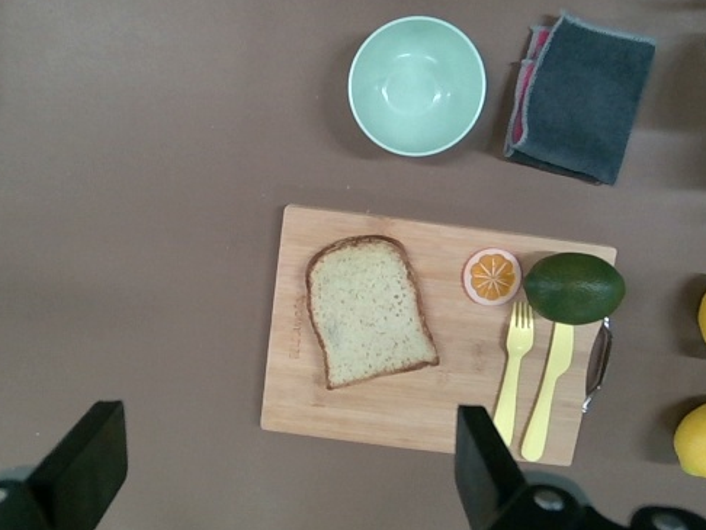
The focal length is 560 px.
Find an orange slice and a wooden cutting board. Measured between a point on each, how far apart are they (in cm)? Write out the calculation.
Orange slice: pixel (493, 270), depth: about 55.5 cm
Wooden cutting board: pixel (406, 411), depth: about 58.6 cm
Difference in the image plane: about 17.1 cm
Depth difference = 58.6 - 55.5 = 3.1 cm
Total distance = sqrt(difference in the image plane^2 + depth difference^2) = sqrt(17.1^2 + 3.1^2) = 17.4 cm
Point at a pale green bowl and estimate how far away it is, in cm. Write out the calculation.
Position in the image: (419, 70)
Opposite edges: (367, 135), (465, 37)
Apparent span = sqrt((465 - 367)^2 + (135 - 37)^2) = 139 px
True span: about 12.2 cm
Depth = focal length * true span / apparent span = 560 * 12.2 / 139 = 49.2 cm
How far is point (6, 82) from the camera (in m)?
0.556
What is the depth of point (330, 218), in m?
0.556
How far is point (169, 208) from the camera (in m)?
0.570
